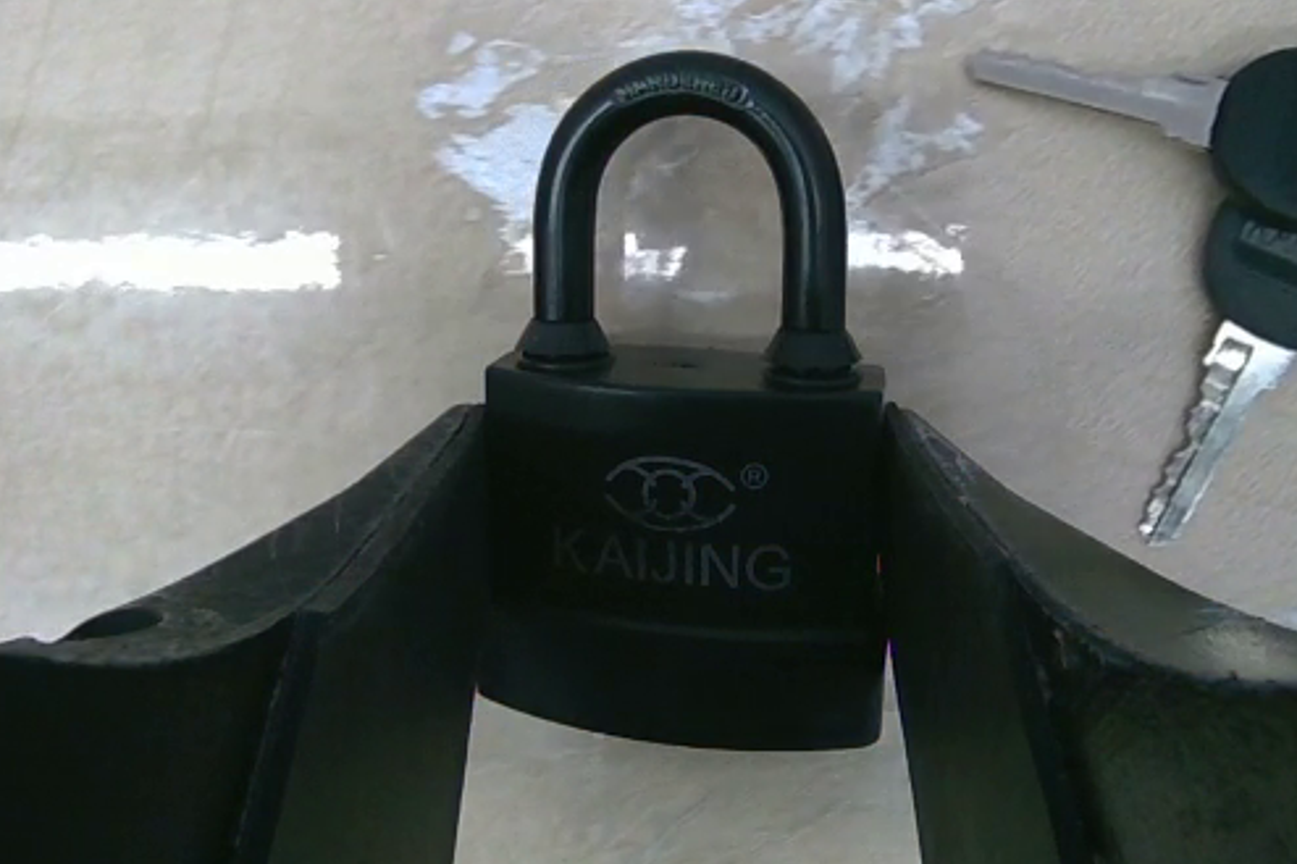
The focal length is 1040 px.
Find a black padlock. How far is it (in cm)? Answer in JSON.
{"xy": [686, 516], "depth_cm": 12.4}
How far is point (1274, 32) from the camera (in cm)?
15.5
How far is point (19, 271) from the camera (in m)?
0.163
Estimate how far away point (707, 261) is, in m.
0.160
